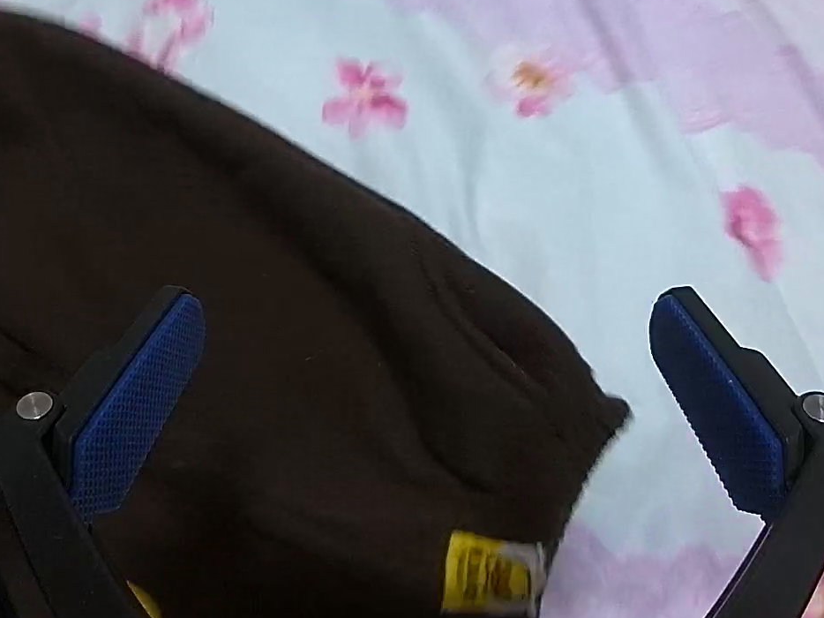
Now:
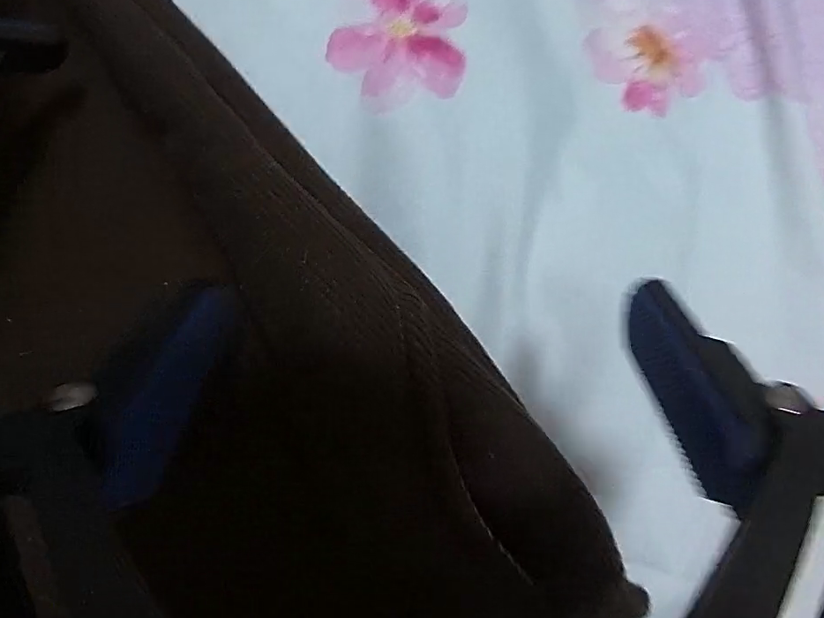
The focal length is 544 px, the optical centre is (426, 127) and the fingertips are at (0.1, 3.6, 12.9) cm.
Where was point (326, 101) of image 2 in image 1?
[330, 144]
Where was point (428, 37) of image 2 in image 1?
[382, 95]
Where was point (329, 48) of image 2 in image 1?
[323, 113]
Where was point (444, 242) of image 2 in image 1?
[423, 212]
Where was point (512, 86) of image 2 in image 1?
[440, 116]
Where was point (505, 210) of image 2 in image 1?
[453, 190]
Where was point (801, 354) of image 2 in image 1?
[698, 244]
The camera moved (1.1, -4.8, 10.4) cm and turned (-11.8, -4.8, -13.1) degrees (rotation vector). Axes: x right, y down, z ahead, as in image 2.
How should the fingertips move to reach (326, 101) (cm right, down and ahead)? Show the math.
Match in image 1: (330, 144)
Lens distortion: small
Without the rotation = (330, 144) rotated by (11.8, 4.8, 13.1) degrees = (386, 15)
Shift in y = 15 - 101 = -86 px
Pixels from centre = 15 - 127 = -112 px
Depth = (focal length * move down - pixels from centre * move ahead) / shift = (544 * (-4.8) - (-112) * 10.4) / (-86) = (-2611.2 - (-1164.8)) / (-86) = -1446.4 / (-86) = 16.8 cm
Right of the camera = (x - centre x) * depth / focal length = (326 - 426) * 16.8 / 544 = -3.1 cm
Down from the camera = (y - centre y) * depth / focal length = (101 - 127) * 16.8 / 544 = -0.8 cm
From the fingertips = (right, down, depth) - fingertips = (-3.1, -0.8, 16.8) - (0.1, 3.6, 12.9) = (-3.2, -4.4, 3.9) cm
If I closed now, would that point be between the fingertips? no
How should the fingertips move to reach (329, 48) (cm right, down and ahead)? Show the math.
Match in image 1: (323, 113)
Lens distortion: small
Without the rotation = (323, 113) rotated by (11.8, 4.8, 13.1) degrees = (386, -18)
Shift in y = -18 - 48 = -66 px
Pixels from centre = -18 - 127 = -145 px
Depth = (focal length * move down - pixels from centre * move ahead) / shift = (544 * (-4.8) - (-145) * 10.4) / (-66) = (-2611.2 - (-1508)) / (-66) = -1103.2 / (-66) = 16.7 cm
Right of the camera = (x - centre x) * depth / focal length = (329 - 426) * 16.7 / 544 = -3.0 cm
Down from the camera = (y - centre y) * depth / focal length = (48 - 127) * 16.7 / 544 = -2.4 cm
From the fingertips = (right, down, depth) - fingertips = (-3.0, -2.4, 16.7) - (0.1, 3.6, 12.9) = (-3.1, -6.0, 3.8) cm
If I closed now, would that point be between the fingertips? no
